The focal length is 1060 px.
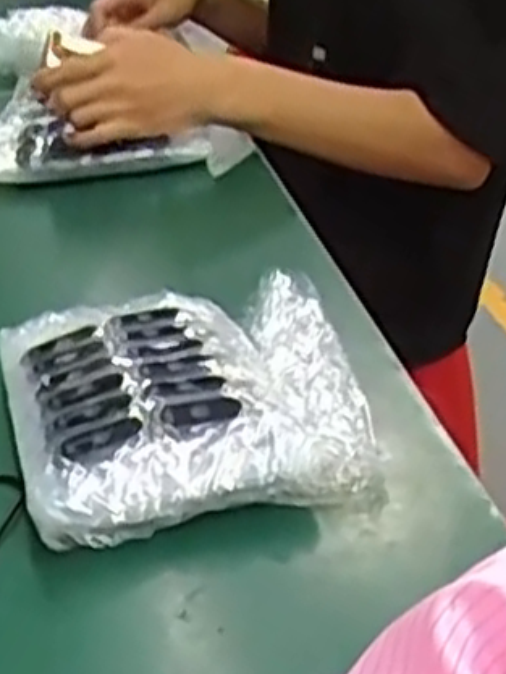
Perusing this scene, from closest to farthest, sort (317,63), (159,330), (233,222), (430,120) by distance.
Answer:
(159,330)
(233,222)
(430,120)
(317,63)

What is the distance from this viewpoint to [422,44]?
0.998 meters

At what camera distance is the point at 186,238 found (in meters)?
0.874

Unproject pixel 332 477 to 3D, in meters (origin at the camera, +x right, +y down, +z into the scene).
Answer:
(0.038, 0.068, 0.510)

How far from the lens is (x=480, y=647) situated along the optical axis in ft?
0.998

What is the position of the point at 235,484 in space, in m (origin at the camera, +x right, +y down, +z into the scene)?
(-0.008, 0.069, 0.494)

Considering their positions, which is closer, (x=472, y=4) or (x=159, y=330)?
(x=159, y=330)

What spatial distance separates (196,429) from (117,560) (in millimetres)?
74

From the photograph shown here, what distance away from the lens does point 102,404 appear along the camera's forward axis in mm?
524

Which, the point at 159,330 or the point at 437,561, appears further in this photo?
the point at 159,330

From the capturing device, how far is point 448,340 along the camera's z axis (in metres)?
1.288

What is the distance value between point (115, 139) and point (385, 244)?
32.4 cm

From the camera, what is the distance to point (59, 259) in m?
0.850

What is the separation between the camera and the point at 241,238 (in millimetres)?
844

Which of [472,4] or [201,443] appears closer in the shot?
[201,443]

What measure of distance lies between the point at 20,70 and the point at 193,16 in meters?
0.195

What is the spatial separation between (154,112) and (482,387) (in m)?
1.035

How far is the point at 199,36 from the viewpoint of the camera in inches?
48.18

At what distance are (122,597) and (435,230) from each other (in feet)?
2.343

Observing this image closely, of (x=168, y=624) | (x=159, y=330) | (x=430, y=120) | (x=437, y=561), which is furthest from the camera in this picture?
(x=430, y=120)

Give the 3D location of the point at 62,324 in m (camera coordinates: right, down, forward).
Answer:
(-0.113, -0.007, 0.630)

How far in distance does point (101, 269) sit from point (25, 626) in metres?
0.439

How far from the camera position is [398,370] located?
0.601 meters
